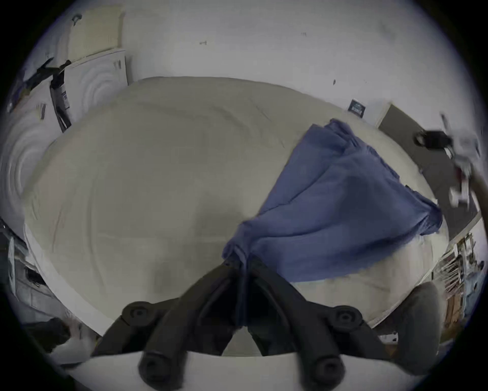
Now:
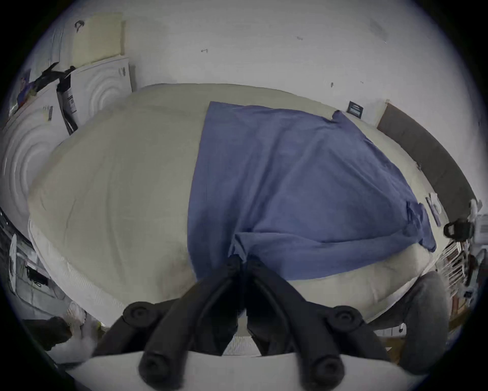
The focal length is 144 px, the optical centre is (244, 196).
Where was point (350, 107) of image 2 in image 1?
[352, 105]
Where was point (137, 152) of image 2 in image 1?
[121, 156]
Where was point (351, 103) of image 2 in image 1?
[353, 101]
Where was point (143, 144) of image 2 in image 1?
[128, 147]
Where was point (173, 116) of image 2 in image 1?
[162, 115]
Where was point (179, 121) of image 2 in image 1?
[168, 120]
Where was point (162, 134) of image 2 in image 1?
[148, 135]
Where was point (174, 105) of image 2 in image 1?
[166, 101]
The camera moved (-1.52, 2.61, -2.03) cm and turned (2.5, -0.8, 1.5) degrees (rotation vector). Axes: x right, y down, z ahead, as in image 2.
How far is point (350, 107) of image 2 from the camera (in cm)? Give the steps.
Match in image 1: (352, 105)
Lens distortion: too large to triangulate
Estimated depth ≈ 86.5 cm
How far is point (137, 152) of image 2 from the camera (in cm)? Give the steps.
Match in image 1: (121, 156)
Lens distortion: too large to triangulate
Estimated depth ≈ 21.5 cm
